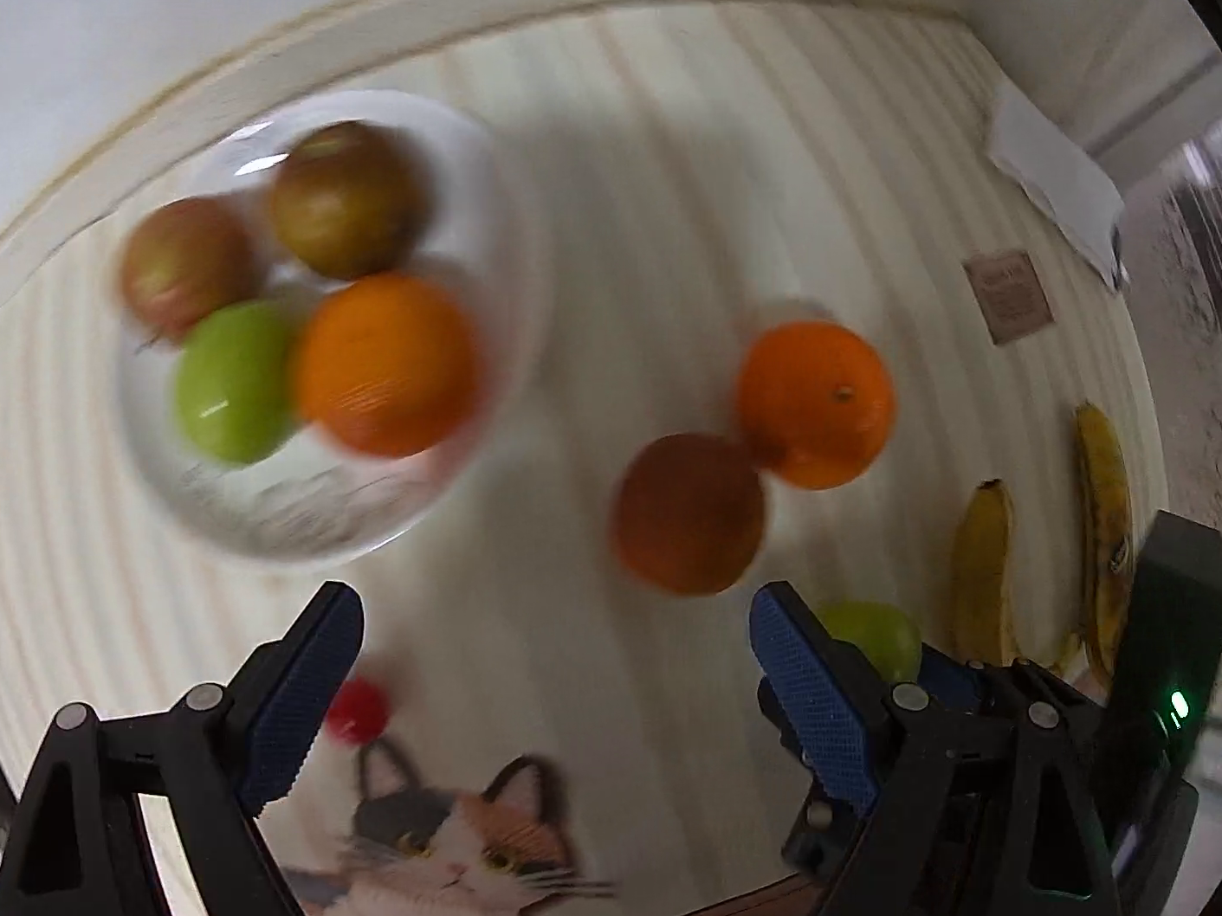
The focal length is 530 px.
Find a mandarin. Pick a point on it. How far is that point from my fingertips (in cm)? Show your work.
Where the fingertips would meet: at (553, 576), depth ≈ 13.1 cm
Mandarin: at (388, 363), depth ≈ 17.1 cm
Forward = object depth - fingertip depth = 17.1 - 13.1 = 4.0 cm
Right of the fingertips ≈ -5.5 cm
Down from the fingertips ≈ -6.0 cm
Distance = √(forward² + right² + down²) = √(4.0² + (-5.5)² + (-6.0)²) = 9.1 cm
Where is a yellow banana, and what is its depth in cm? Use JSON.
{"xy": [985, 636], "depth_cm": 15.4}
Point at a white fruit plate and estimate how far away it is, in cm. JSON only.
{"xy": [316, 504], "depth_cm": 20.8}
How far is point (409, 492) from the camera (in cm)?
20.2
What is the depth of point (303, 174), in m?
0.172
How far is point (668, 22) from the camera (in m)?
0.245
